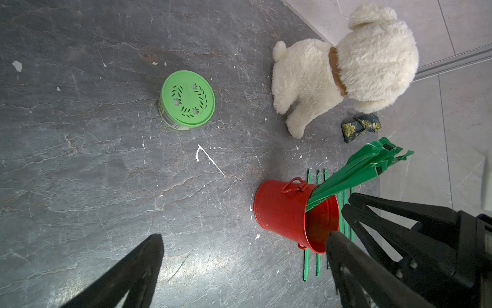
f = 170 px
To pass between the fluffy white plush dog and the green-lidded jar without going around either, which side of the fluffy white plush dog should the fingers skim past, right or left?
left
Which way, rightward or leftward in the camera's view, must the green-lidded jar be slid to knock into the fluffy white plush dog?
rightward
